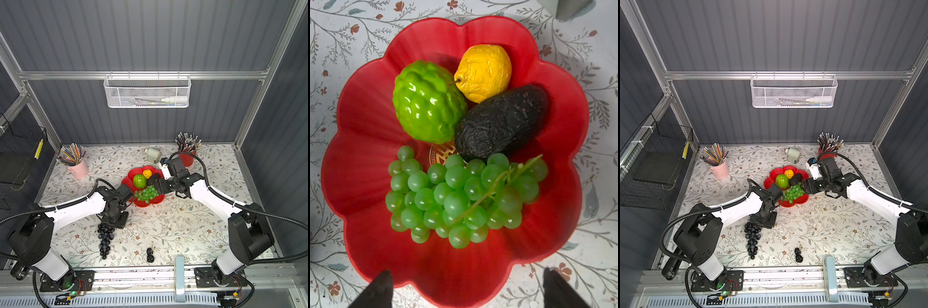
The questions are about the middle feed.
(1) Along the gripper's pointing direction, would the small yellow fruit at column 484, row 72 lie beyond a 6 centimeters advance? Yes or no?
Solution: Yes.
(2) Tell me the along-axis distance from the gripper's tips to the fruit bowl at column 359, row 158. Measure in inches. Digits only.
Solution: 6.1
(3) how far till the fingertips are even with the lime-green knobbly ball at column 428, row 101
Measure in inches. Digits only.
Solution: 5.1
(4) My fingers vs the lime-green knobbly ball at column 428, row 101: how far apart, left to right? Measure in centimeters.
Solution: left: 3.3
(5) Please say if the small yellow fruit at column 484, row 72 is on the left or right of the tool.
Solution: right
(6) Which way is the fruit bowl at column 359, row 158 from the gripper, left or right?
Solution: left
